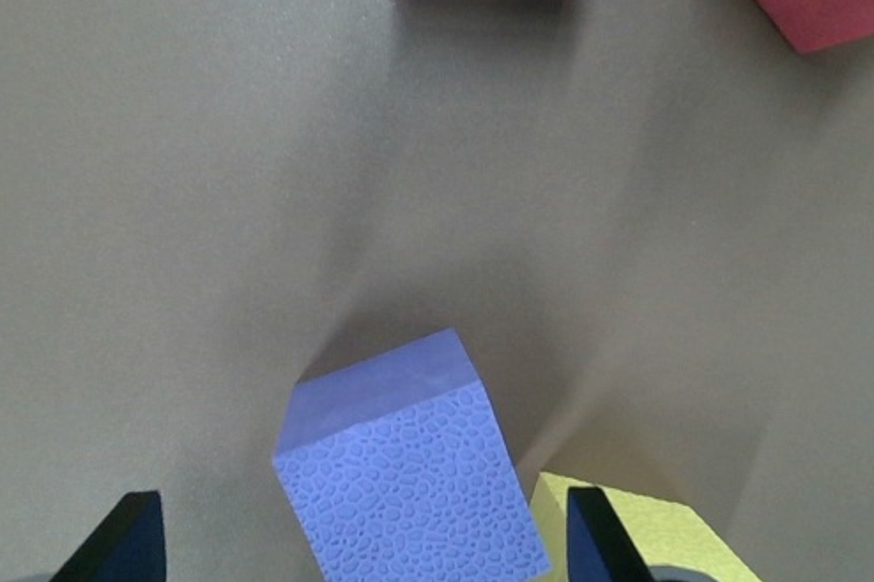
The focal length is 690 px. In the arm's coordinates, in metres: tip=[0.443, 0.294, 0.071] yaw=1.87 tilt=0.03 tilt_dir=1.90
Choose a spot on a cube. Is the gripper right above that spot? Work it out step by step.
Cube: at (393, 467)
Going straight down, the gripper lands at: (368, 465)
Gap right in the picture: about 0.007 m
Gap up in the picture: about -0.001 m
Picture right, in the arm's axes = (cos(yaw), sin(yaw)) = (cos(1.87), sin(1.87)) = (-0.295, 0.956)
Picture up, in the arm's axes = (-sin(yaw), cos(yaw)) = (-0.956, -0.295)
Move = gap right * picture right + gap up * picture up = 0.007 * (-0.295, 0.956) + (-0.001) * (-0.956, -0.295) = (-0.001, 0.007) m
Target = tip + move = (0.443, 0.294) + (-0.001, 0.007) = (0.442, 0.301) m
Length of the move = sqrt((-0.001)^2 + 0.007^2) = 0.007 m
Lined up (within 0.02 m)? 0.007 < 0.02, so yes
